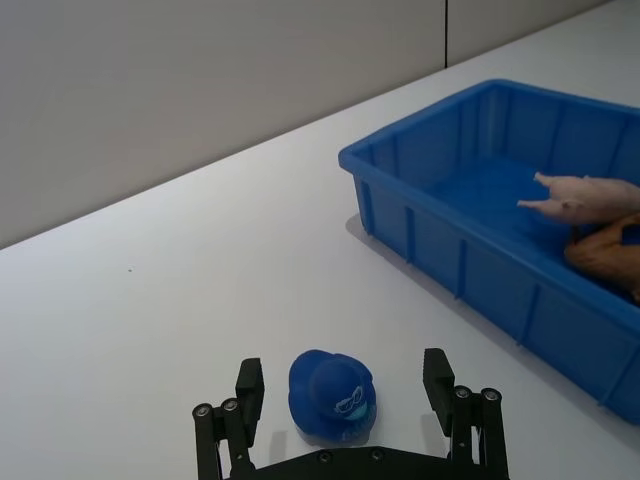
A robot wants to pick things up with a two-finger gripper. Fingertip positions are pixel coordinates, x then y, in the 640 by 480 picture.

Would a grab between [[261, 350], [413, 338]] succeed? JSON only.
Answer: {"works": false, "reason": "slips"}

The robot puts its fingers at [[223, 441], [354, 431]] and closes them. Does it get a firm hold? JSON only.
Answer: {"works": false, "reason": "finger_hits_object"}

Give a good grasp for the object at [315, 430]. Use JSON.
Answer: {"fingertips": [[269, 416], [393, 376]]}

